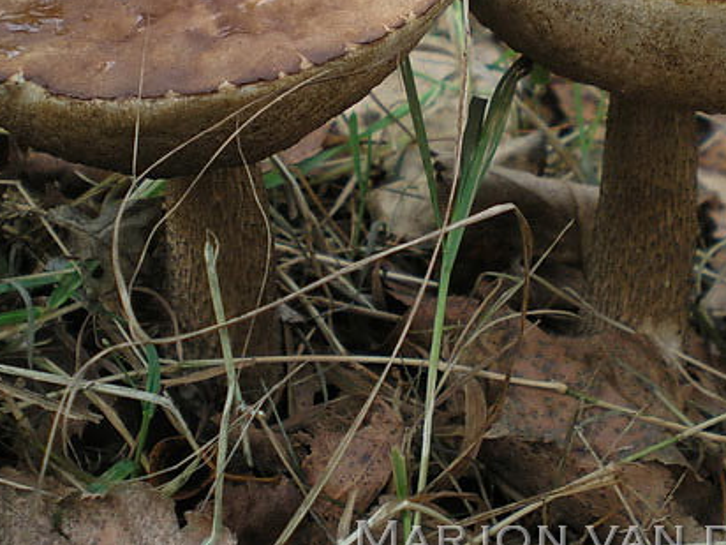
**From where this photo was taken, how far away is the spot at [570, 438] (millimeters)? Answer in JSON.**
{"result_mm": 246}

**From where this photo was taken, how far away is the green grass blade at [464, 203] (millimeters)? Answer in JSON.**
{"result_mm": 253}

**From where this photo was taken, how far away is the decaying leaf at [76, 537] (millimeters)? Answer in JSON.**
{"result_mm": 221}

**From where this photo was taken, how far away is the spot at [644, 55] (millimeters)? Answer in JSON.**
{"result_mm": 228}

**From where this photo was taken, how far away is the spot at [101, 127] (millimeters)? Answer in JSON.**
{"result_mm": 203}

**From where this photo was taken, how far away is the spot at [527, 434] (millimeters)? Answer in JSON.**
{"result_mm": 251}

